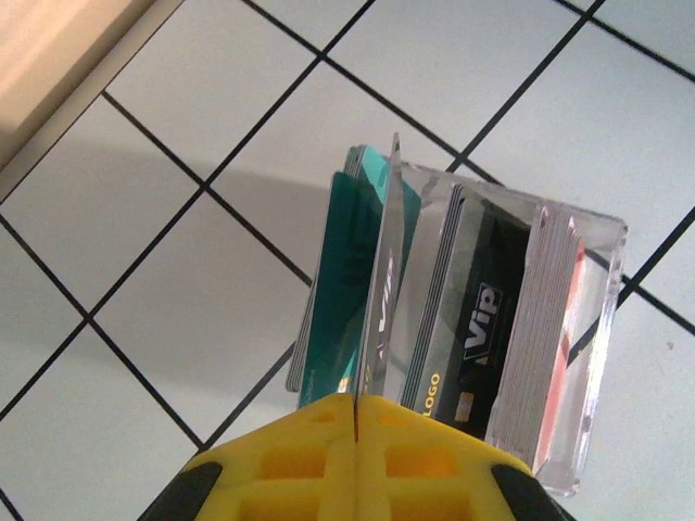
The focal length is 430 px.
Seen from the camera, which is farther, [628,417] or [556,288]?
[628,417]

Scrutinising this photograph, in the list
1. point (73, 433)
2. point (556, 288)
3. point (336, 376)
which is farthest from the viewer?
point (73, 433)

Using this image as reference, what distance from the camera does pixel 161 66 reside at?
26.0 centimetres

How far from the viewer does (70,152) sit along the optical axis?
0.261m

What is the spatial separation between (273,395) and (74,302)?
130mm

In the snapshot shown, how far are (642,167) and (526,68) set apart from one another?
0.249 feet

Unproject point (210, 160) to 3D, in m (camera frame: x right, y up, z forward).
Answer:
(-0.077, 0.059, 0.244)

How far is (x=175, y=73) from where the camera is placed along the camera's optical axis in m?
0.258

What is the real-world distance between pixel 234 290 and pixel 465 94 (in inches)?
6.32

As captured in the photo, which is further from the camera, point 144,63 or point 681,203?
point 144,63

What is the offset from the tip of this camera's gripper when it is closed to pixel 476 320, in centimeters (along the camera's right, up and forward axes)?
(4.7, 1.3, 6.4)

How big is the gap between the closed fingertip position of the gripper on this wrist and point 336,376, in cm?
2.2

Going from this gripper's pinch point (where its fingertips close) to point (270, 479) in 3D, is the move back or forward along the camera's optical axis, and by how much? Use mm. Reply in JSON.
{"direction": "back", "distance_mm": 27}

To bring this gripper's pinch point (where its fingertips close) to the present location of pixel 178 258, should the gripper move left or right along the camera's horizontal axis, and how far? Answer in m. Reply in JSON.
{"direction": "left", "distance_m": 0.094}

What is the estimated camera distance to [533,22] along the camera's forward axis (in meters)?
0.226

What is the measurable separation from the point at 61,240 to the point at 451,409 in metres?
0.238

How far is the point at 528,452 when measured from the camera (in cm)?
14.4

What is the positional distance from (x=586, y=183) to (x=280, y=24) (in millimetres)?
191

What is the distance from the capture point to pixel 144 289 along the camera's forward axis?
238mm

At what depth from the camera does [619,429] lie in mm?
189

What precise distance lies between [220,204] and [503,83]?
16.5cm

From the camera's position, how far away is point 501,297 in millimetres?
159

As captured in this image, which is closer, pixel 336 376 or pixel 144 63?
pixel 336 376

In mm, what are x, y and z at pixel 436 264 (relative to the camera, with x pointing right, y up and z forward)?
(34, 0, 159)

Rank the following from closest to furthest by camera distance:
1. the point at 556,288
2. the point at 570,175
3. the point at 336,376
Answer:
the point at 336,376
the point at 556,288
the point at 570,175

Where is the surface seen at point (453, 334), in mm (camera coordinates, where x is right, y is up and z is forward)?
(39, -26, 156)

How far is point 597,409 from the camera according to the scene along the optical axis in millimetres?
192
